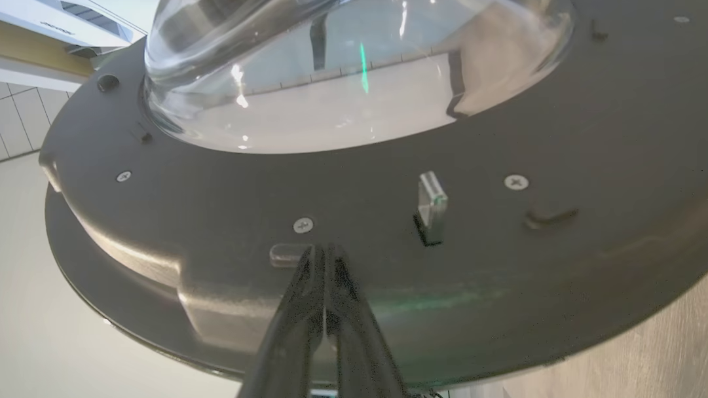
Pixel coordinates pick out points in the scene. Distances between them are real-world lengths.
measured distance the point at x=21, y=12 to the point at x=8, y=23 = 9.1 cm
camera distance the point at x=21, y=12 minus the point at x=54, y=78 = -14.6 cm
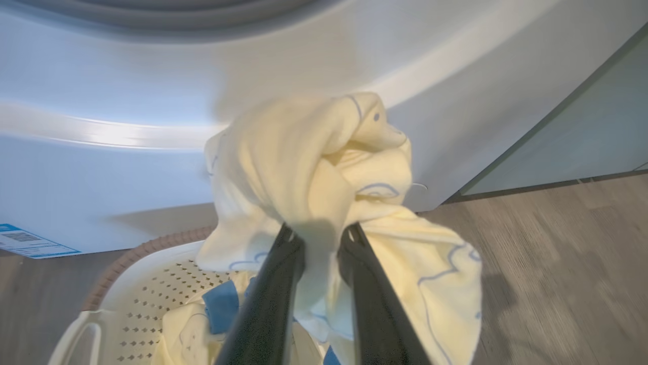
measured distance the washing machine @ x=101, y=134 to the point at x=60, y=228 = 17.7 cm
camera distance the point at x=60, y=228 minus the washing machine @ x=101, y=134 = 8.4 cm
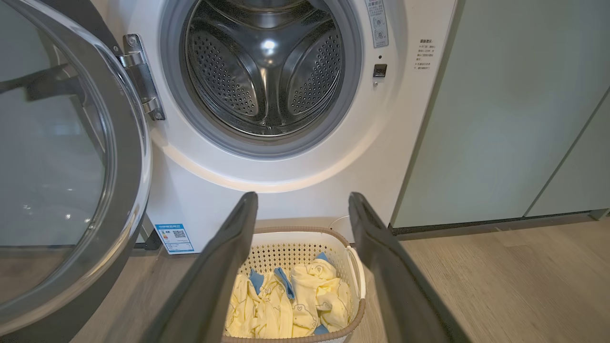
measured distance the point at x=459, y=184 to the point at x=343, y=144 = 32.2 cm
